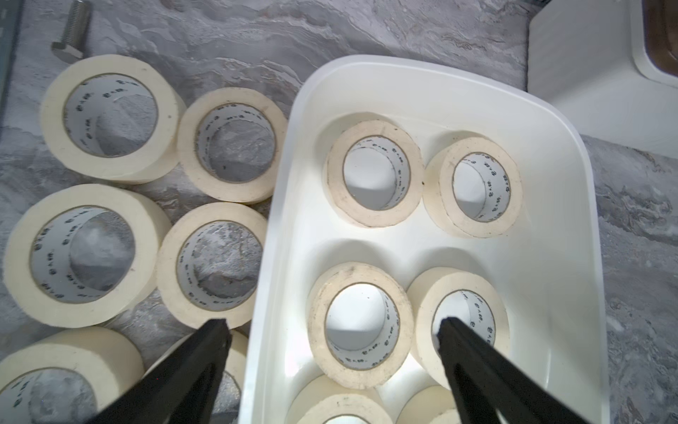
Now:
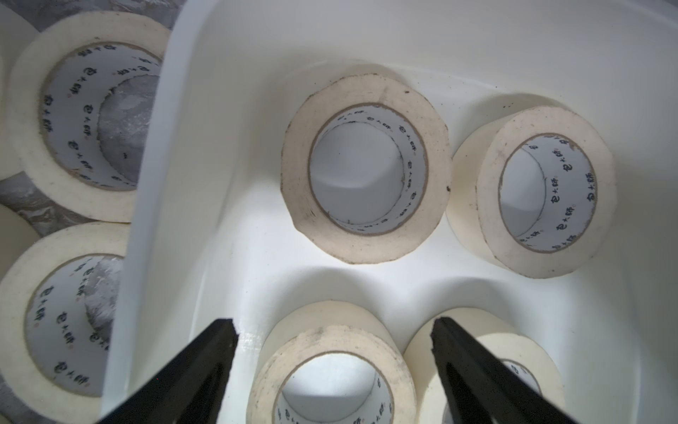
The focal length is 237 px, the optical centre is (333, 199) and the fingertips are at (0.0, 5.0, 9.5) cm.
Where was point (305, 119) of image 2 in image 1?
[341, 143]
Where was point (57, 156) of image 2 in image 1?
[202, 163]
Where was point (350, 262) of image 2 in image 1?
[368, 226]
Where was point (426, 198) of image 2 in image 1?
[410, 189]
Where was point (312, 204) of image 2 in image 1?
[345, 191]
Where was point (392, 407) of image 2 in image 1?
[398, 321]
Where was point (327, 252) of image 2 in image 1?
[354, 221]
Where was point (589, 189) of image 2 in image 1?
[506, 185]
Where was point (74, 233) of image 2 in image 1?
[209, 207]
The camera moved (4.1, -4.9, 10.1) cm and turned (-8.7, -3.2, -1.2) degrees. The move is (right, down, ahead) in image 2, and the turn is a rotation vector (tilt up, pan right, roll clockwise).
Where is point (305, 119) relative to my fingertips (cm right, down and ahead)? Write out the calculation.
Same point in image 1: (341, 143)
Lens distortion: small
With the camera's turn undone = (341, 143) rotated by (8.7, 3.2, 1.2) degrees = (357, 103)
Parallax in x = 357 − 305 = 52 px
Pixels from centre = 357 − 333 = 24 px
Depth = (focal length × move right − pixels from centre × move ahead) ÷ parallax = (237 × 4.1 − 24 × 10.1) ÷ 52 = (971.7 − 242.4) ÷ 52 = 729.3 ÷ 52 = 14.0 cm
Right of the camera ≈ -1.6 cm
Down from the camera ≈ -4.4 cm
Offset = (right, down, depth) − fingertips = (-1.6, -4.4, 14.0) − (0.0, 5.0, 9.5) = (-1.6, -9.4, 4.5) cm
Between the fingers? no
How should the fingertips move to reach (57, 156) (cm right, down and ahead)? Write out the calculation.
Same point in image 1: (202, 163)
Lens distortion: small
With the camera's turn undone = (202, 163) rotated by (8.7, 3.2, 1.2) degrees = (216, 124)
Parallax in x = 216 − 57 = 159 px
Pixels from centre = 216 − 333 = -117 px
Depth = (focal length × move right − pixels from centre × move ahead) ÷ parallax = (237 × 4.1 − (-117) × 10.1) ÷ 159 = (971.7 − (-1181.7)) ÷ 159 = 2153.4 ÷ 159 = 13.5 cm
Right of the camera ≈ -15.8 cm
Down from the camera ≈ -2.3 cm
Offset = (right, down, depth) − fingertips = (-15.8, -2.3, 13.5) − (0.0, 5.0, 9.5) = (-15.8, -7.3, 4.0) cm
Between the fingers? no
